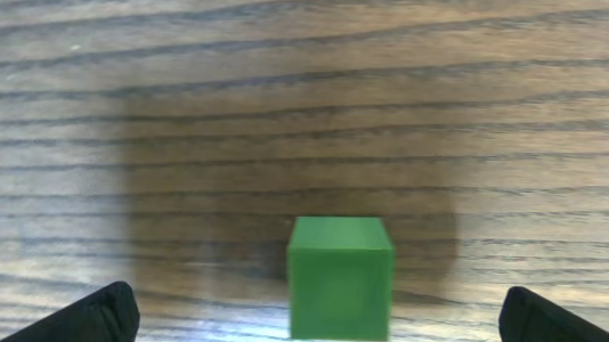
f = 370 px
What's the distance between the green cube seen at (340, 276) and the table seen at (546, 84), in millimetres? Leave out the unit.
86
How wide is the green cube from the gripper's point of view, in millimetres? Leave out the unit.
27
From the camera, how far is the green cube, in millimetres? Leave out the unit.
97
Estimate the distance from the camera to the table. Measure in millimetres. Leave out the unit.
113
